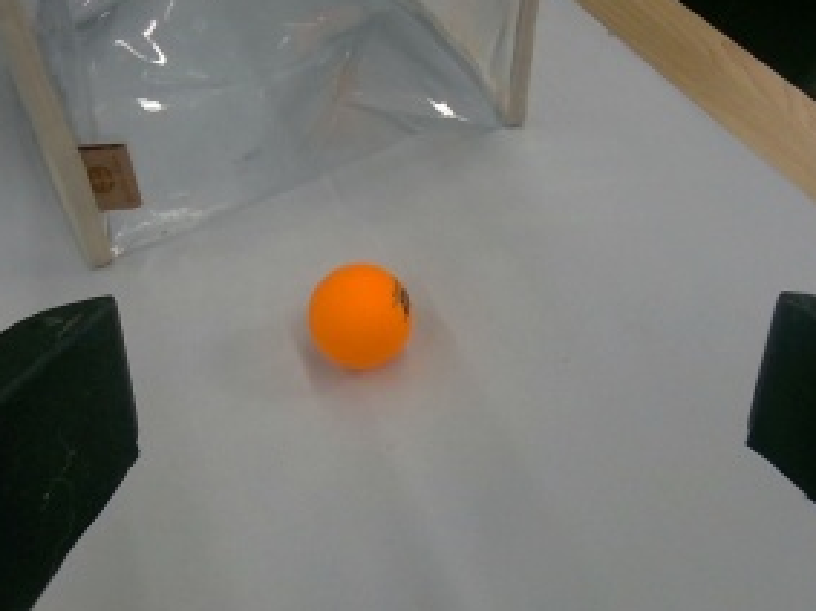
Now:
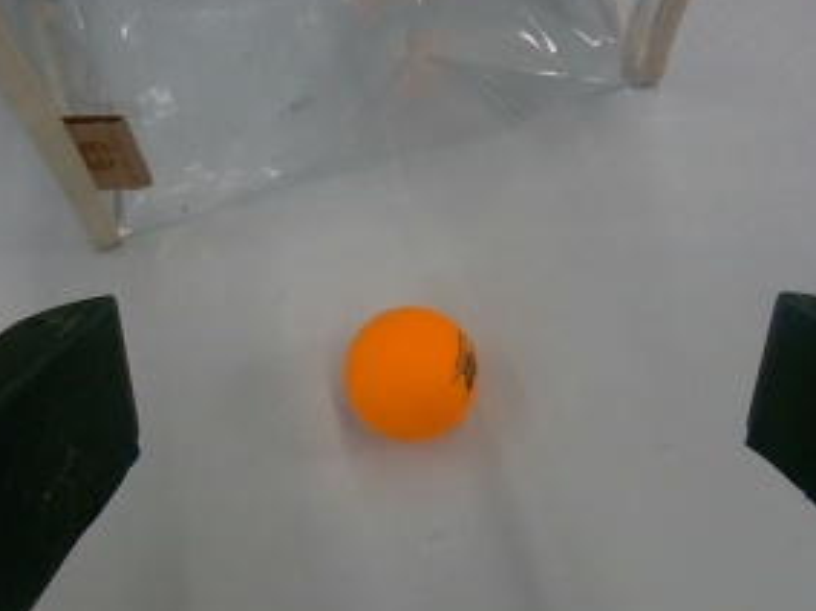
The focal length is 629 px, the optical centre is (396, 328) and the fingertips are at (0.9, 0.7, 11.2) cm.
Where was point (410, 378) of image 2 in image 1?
[360, 307]
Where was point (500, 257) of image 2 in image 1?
[420, 244]
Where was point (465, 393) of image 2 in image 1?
[404, 317]
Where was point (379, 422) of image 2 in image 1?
[338, 351]
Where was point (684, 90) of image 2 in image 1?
[544, 128]
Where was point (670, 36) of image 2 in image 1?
[525, 85]
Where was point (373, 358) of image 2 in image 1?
[330, 297]
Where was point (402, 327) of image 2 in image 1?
[349, 272]
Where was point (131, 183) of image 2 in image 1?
[126, 203]
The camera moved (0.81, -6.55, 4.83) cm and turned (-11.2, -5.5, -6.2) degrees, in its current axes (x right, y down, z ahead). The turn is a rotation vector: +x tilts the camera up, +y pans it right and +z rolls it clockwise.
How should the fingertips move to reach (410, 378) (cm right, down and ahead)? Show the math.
In image 1: (360, 307)
Lens distortion: small
Corrected for the turn = (360, 307) rotated by (11.2, 5.5, 6.2) degrees = (430, 181)
Parallax in y = 181 − 378 = -197 px
Pixels from centre = 181 − 328 = -147 px
Depth = (focal length × move down − pixels from centre × move ahead) ÷ parallax = (629 × (-6.55) − (-147) × 4.83) ÷ (-197) = (-4119.95 − (-710.01)) ÷ (-197) = -3409.94 ÷ (-197) = 17.3 cm
Right of the camera = (x − centre x) × depth ÷ focal length = (410 − 396) × 17.3 ÷ 629 = 0.4 cm
Down from the camera = (y − centre y) × depth ÷ focal length = (378 − 328) × 17.3 ÷ 629 = 1.4 cm
Offset = (right, down, depth) − fingertips = (0.4, 1.4, 17.3) − (0.9, 0.7, 11.2) = (-0.5, 0.7, 6.1) cm
Between the fingers? no
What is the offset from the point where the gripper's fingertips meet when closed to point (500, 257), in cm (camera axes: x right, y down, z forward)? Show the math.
In image 1: (420, 244)
Lens distortion: small
Corrected for the turn = (420, 244) rotated by (11.2, 5.5, 6.2) degrees = (500, 119)
Parallax in y = 119 − 257 = -138 px
Pixels from centre = 119 − 328 = -209 px
Depth = (focal length × move down − pixels from centre × move ahead) ÷ parallax = (629 × (-6.55) − (-209) × 4.83) ÷ (-138) = (-4119.95 − (-1009.47)) ÷ (-138) = -3110.48 ÷ (-138) = 22.5 cm
Right of the camera = (x − centre x) × depth ÷ focal length = (500 − 396) × 22.5 ÷ 629 = 3.7 cm
Down from the camera = (y − centre y) × depth ÷ focal length = (257 − 328) × 22.5 ÷ 629 = -2.5 cm
Offset = (right, down, depth) − fingertips = (3.7, -2.5, 22.5) − (0.9, 0.7, 11.2) = (2.8, -3.2, 11.3) cm
Between the fingers? no
